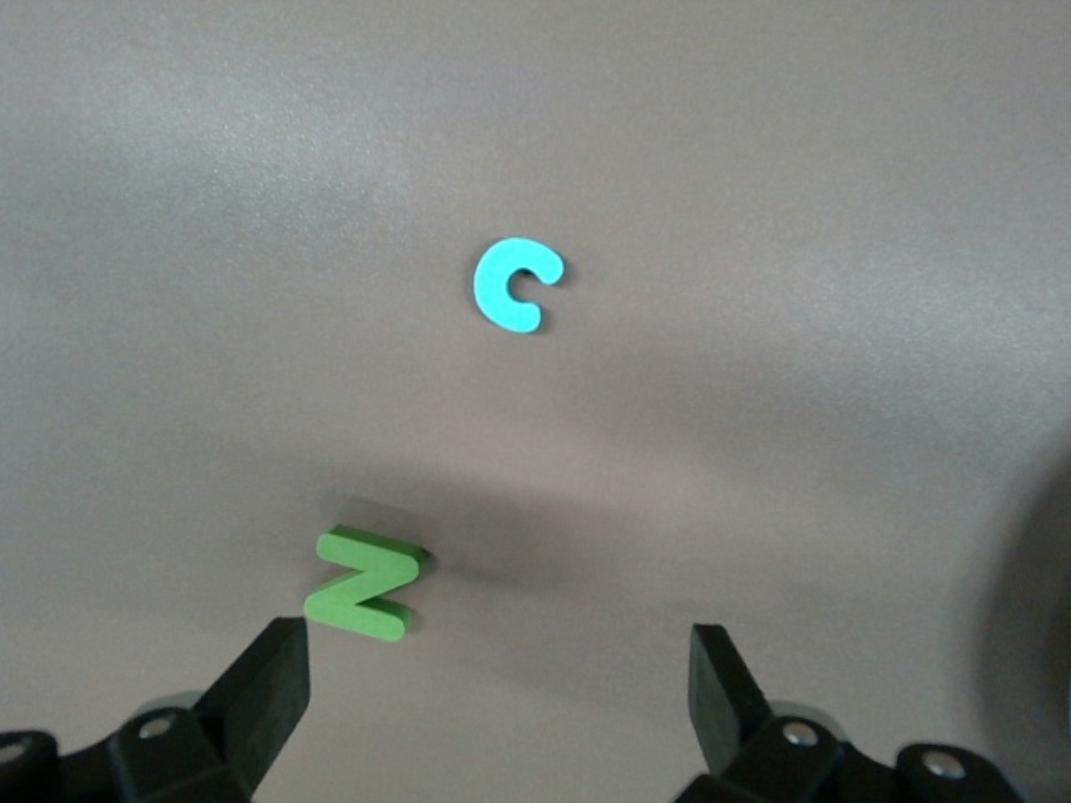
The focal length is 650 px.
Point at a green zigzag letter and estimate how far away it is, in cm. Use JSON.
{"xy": [385, 564], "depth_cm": 19.3}
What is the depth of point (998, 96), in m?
0.168
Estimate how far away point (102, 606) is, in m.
0.210
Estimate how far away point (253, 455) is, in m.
0.197
